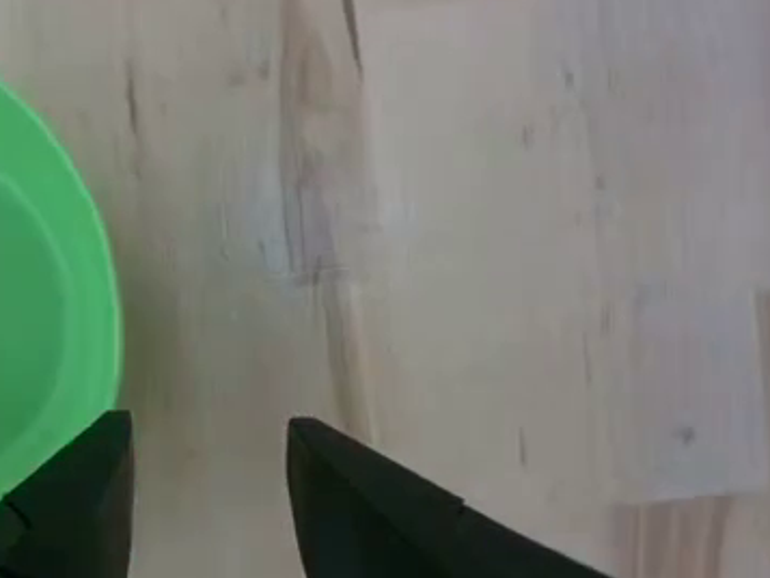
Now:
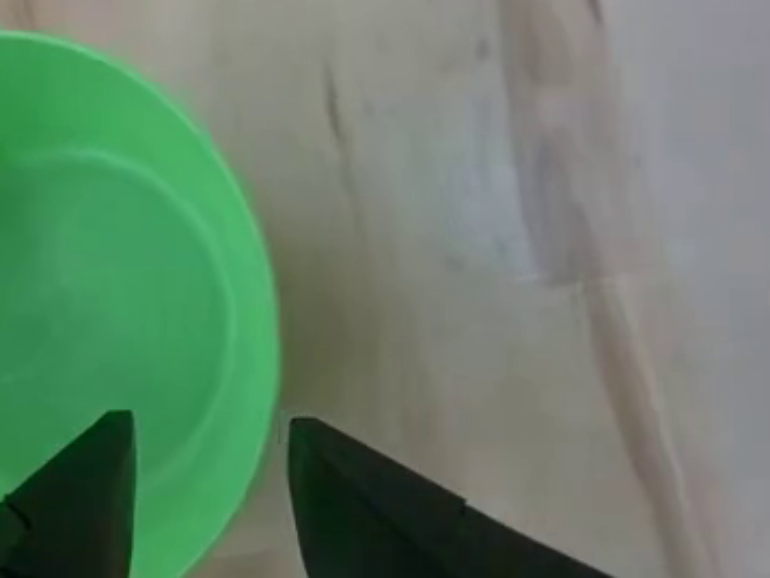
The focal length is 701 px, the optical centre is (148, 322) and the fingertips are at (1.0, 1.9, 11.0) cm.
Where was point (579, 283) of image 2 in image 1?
[320, 286]
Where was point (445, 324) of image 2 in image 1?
[210, 313]
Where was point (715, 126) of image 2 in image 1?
[433, 167]
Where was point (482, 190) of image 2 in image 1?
[251, 196]
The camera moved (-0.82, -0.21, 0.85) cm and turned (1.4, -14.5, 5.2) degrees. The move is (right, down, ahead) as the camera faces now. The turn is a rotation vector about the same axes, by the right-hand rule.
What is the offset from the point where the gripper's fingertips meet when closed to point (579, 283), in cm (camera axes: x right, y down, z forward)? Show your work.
In image 1: (320, 286)
Lens distortion: small
Without the rotation = (320, 286) rotated by (-1.4, 14.5, -5.2) degrees = (521, 275)
Parallax in x = 521 - 579 = -58 px
Pixels from centre = 521 - 148 = 373 px
Depth = (focal length * move right - pixels from centre * move ahead) / parallax = (701 * (-0.82) - 373 * 0.85) / (-58) = (-574.82 - 317.05) / (-58) = -891.87 / (-58) = 15.4 cm
Right of the camera = (x - centre x) * depth / focal length = (579 - 148) * 15.4 / 701 = 9.5 cm
Down from the camera = (y - centre y) * depth / focal length = (283 - 322) * 15.4 / 701 = -0.9 cm
Offset = (right, down, depth) - fingertips = (9.5, -0.9, 15.4) - (1.0, 1.9, 11.0) = (8.5, -2.8, 4.4) cm
Between the fingers? no
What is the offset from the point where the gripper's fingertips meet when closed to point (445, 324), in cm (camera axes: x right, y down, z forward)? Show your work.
In image 1: (210, 313)
Lens distortion: small
Without the rotation = (210, 313) rotated by (-1.4, 14.5, -5.2) degrees = (396, 316)
Parallax in x = 396 - 445 = -49 px
Pixels from centre = 396 - 148 = 248 px
Depth = (focal length * move right - pixels from centre * move ahead) / parallax = (701 * (-0.82) - 248 * 0.85) / (-49) = (-574.82 - 210.8) / (-49) = -785.62 / (-49) = 16.0 cm
Right of the camera = (x - centre x) * depth / focal length = (445 - 148) * 16.0 / 701 = 6.8 cm
Down from the camera = (y - centre y) * depth / focal length = (324 - 322) * 16.0 / 701 = 0.0 cm
Offset = (right, down, depth) - fingertips = (6.8, 0.0, 16.0) - (1.0, 1.9, 11.0) = (5.8, -1.9, 5.0) cm
Between the fingers? no
